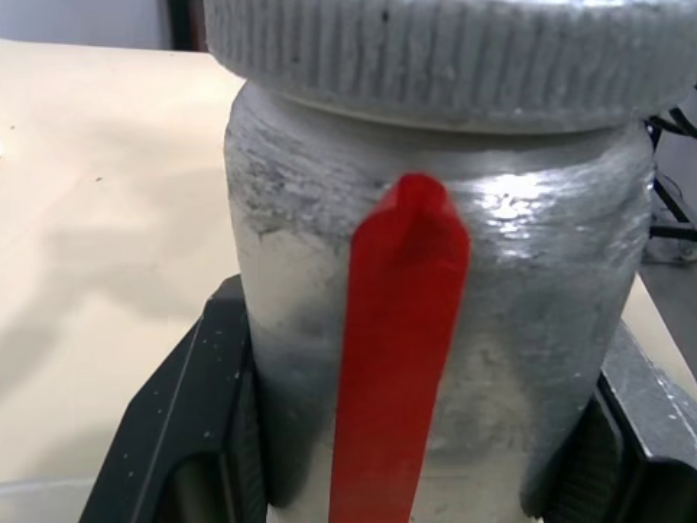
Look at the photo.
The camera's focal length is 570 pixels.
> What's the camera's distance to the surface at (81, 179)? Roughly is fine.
16 in
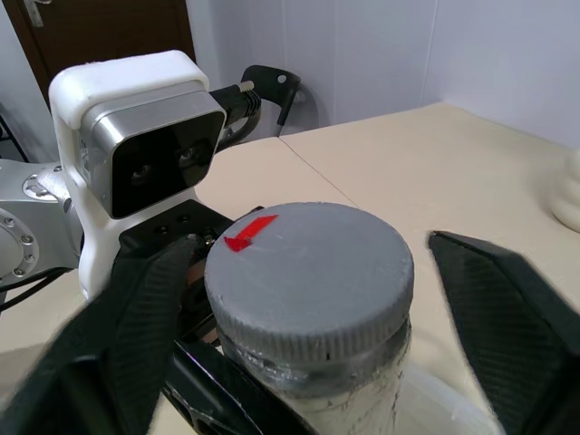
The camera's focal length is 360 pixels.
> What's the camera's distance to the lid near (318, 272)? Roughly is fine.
3 in
